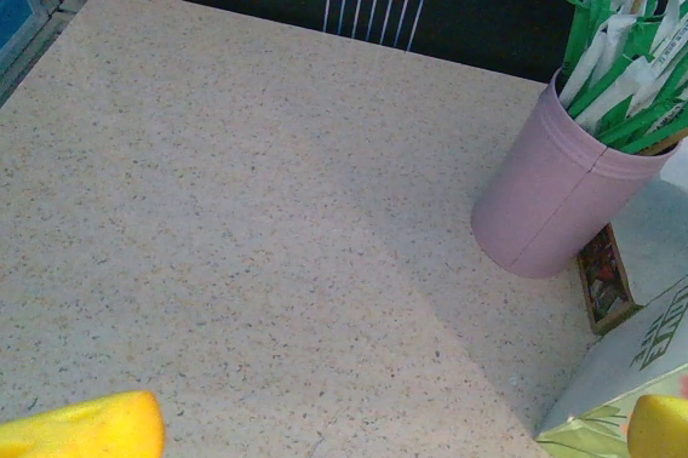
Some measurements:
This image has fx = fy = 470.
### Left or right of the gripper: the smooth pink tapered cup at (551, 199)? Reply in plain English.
The smooth pink tapered cup at (551, 199) is positioned to the gripper's right.

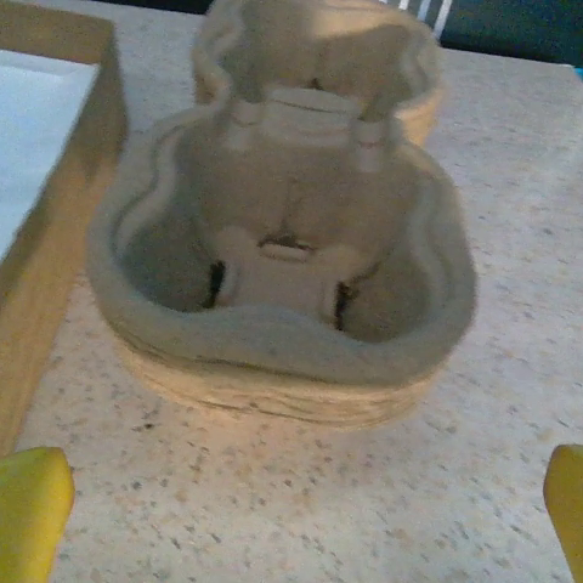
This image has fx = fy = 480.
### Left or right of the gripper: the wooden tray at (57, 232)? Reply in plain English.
The wooden tray at (57, 232) is positioned to the gripper's left.

